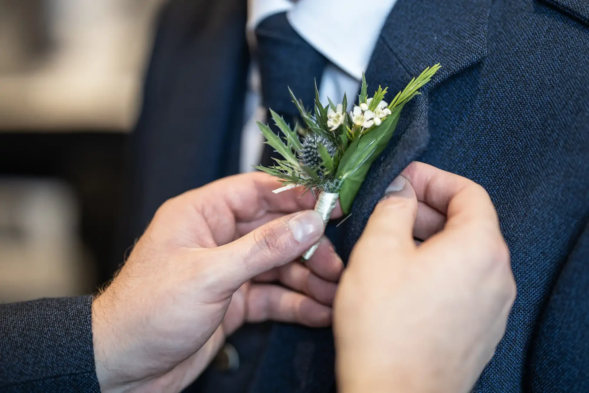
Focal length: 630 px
<question>Depth to the navy blue tie @ (285,71), please. Measure in inches.</question>
<answer>18.4</answer>
<question>does the camera sit more than 20 inches from the boutonniere @ (337,145)</question>
<answer>No.</answer>
<question>Range to the white ribbon wrapped stem @ (324,213), in inches?</question>
<answer>15.4</answer>
<question>What depth does the camera see the green leaf @ (363,158) at, in inches?</question>
<answer>14.9</answer>
<question>Estimate how far from the lens the surface at (210,317) is. Measure in inches.</question>
<answer>15.6</answer>
<question>In terms of depth, which comes first from the camera: the surface at (426,186) or the surface at (351,5)?</question>
<answer>surface at (426,186)</answer>
